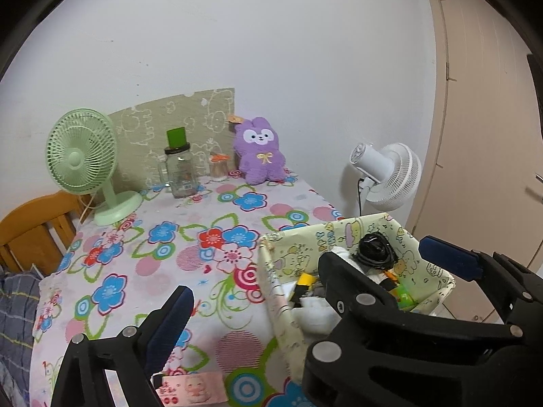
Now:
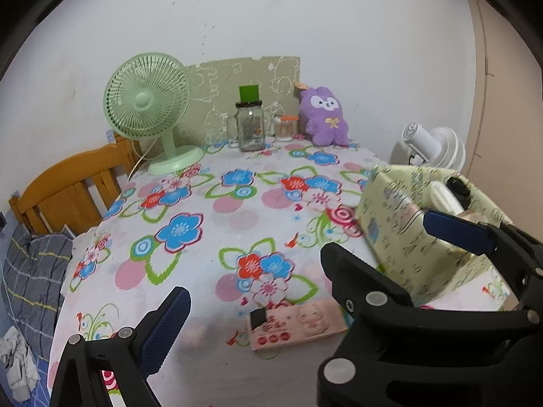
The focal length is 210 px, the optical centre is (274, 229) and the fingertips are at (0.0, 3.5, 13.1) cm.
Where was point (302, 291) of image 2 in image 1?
[195, 361]
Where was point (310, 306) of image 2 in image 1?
[196, 377]
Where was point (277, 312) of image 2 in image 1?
[170, 379]
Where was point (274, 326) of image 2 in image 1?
[167, 391]
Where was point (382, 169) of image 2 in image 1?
[270, 239]
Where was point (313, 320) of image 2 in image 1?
[197, 390]
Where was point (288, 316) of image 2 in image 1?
[178, 384]
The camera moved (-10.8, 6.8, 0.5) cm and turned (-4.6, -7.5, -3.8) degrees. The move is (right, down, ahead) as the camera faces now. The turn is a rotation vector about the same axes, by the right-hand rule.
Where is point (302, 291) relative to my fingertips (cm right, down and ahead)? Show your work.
In image 1: (195, 361)
Lens distortion: too large to triangulate
Estimated depth ≈ 22.2 cm
Right of the camera ≈ 3.1 cm
Down from the camera ≈ 6.8 cm
Offset = (right, down, depth) - fingertips = (3.1, 6.8, 22.2) - (0.0, 3.5, 13.1) = (3.1, 3.3, 9.1) cm
Between the fingers? no
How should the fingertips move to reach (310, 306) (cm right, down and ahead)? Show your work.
In image 1: (196, 377)
Lens distortion: too large to triangulate
Estimated depth ≈ 19.7 cm
Right of the camera ≈ 3.6 cm
Down from the camera ≈ 7.6 cm
Offset = (right, down, depth) - fingertips = (3.6, 7.6, 19.7) - (0.0, 3.5, 13.1) = (3.6, 4.1, 6.6) cm
Between the fingers? no
